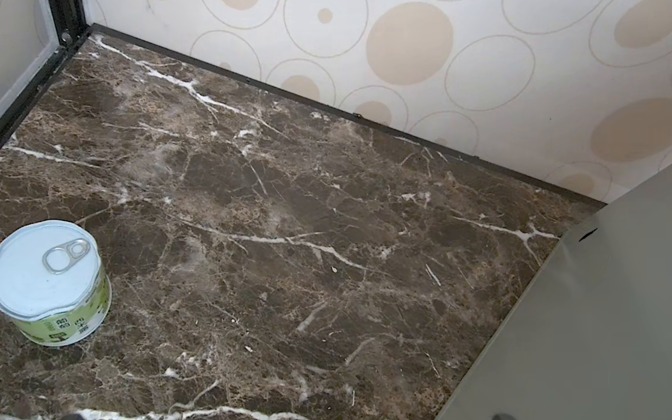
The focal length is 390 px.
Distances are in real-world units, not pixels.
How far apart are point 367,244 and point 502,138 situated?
293 millimetres

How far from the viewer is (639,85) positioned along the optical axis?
21.28 inches

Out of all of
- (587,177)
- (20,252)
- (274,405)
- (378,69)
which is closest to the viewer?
(20,252)

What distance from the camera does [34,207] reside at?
0.341 m

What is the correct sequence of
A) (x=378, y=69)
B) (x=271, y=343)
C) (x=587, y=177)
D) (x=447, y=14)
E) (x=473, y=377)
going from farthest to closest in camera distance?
(x=587, y=177)
(x=378, y=69)
(x=447, y=14)
(x=473, y=377)
(x=271, y=343)

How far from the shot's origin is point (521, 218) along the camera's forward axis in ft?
1.859

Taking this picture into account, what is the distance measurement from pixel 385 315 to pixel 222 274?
17.1 centimetres

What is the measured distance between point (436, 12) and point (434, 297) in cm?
30.9

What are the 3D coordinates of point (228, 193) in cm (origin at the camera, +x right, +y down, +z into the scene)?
(-12.1, -1.6, 42.4)

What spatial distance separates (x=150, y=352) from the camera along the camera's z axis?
1.040 feet

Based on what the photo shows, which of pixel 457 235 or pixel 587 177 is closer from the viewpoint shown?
pixel 457 235

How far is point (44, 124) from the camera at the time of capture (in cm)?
38.7

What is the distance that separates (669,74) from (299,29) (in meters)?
0.445

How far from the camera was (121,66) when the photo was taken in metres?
0.463

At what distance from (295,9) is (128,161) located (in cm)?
26.5

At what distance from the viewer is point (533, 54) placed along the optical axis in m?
0.518

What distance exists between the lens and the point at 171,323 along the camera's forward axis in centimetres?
33.5

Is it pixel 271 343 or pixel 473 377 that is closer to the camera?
pixel 271 343

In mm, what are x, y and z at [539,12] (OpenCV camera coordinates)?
(224, -207, 481)

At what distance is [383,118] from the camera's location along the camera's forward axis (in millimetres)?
600

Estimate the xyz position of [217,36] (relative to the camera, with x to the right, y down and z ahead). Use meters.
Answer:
(-0.162, -0.218, 0.518)

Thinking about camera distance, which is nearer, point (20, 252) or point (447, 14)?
point (20, 252)

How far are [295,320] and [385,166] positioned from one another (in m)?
0.237
